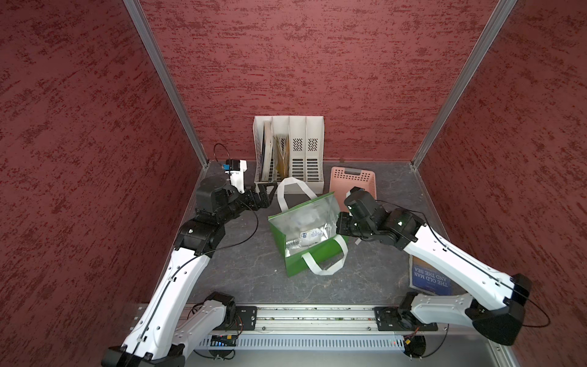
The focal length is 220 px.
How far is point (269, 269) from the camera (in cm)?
86.0
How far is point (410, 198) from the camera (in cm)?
109.0
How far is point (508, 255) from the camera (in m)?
0.724
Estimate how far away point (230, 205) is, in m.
0.555
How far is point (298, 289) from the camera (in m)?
0.818
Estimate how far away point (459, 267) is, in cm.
42.8
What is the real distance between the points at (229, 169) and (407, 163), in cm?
103.7
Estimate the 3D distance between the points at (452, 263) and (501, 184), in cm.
51.4
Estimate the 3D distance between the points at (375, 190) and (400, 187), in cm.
21.5
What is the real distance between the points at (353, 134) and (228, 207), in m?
0.797
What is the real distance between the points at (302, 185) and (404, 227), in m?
0.396
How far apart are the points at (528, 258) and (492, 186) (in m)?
0.245
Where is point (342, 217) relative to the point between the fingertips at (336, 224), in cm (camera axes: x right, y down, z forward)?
0.1, -4.1, -10.0
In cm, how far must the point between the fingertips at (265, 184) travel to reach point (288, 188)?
11.4
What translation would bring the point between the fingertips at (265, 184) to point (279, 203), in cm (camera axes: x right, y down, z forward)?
3.3, 6.6, 8.7
